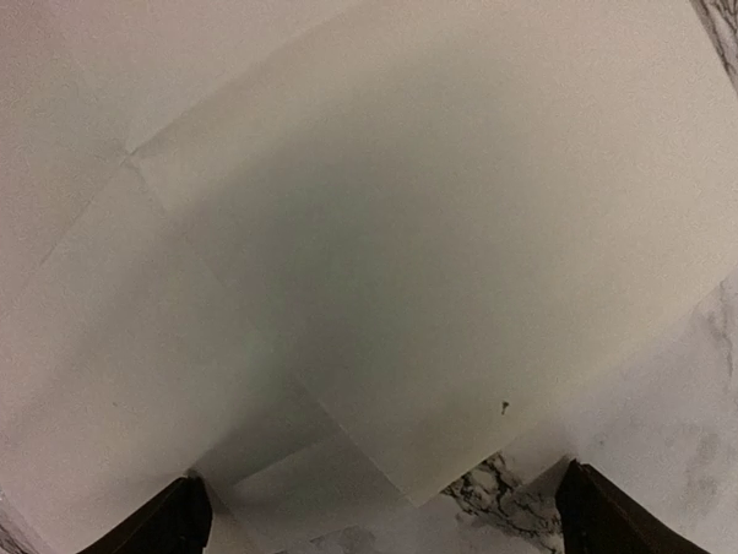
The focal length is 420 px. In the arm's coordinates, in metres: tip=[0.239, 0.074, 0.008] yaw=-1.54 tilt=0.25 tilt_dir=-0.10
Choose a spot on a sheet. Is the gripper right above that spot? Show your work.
Sheet: at (361, 245)
Spot straight below the gripper: (378, 502)
Error right in the image ≈ -0.003 m
Error up in the image ≈ 0.062 m
Image right, in the arm's axes = (cos(yaw), sin(yaw)) = (cos(-1.54), sin(-1.54)) = (0.031, -1.000)
Image up, in the arm's axes = (-sin(yaw), cos(yaw)) = (1.000, 0.031)
Move = error right × image right + error up × image up = -0.003 × (0.031, -1.000) + 0.062 × (1.000, 0.031) = (0.062, 0.005) m
New position = tip + move = (0.239, 0.074) + (0.062, 0.005) = (0.301, 0.079) m
Length of the move = √(0.062² + 0.005²) = 0.062 m
Lined up (within 0.02 m)? 0.062 ≥ 0.02, so no
